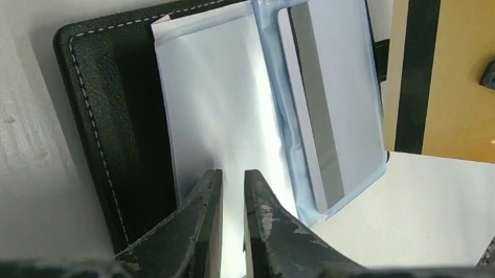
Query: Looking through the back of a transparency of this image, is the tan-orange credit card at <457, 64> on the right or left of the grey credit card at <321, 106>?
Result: Left
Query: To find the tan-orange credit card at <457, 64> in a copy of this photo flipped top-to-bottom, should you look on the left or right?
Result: Right
